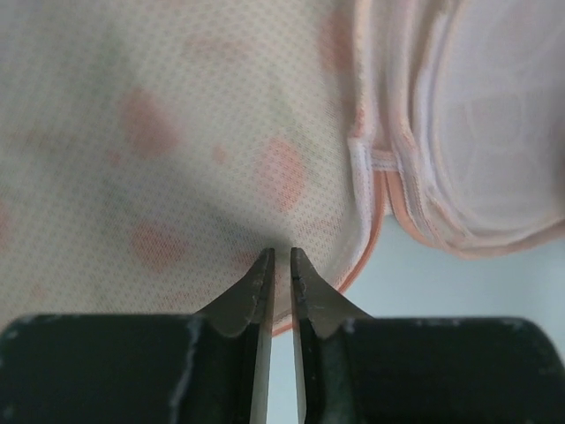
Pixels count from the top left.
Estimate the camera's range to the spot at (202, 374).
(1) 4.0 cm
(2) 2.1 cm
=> 1
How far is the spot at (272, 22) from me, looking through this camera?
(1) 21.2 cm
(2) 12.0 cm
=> 2
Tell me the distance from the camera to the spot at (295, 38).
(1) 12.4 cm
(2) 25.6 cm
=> 1
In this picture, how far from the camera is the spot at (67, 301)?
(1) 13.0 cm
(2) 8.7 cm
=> 1
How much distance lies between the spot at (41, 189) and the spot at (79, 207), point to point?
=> 1.3 cm
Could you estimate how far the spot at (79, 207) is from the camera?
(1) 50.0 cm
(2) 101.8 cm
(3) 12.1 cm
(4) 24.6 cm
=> 3
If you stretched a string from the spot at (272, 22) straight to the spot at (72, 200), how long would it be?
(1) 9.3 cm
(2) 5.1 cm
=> 1
